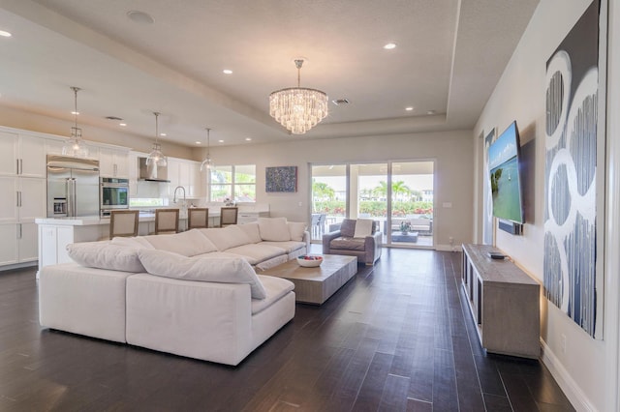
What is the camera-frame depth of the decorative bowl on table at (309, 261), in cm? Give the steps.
Opposite edges: (296, 260), (323, 260)
Actual span parallel to the image plane ~ 35.2 cm
Apparent span = 323 - 296 = 27 px
Focal length ~ 320 px
Distance = focal length * actual span / apparent span = 320 * 35.2 / 27 = 417.2 cm
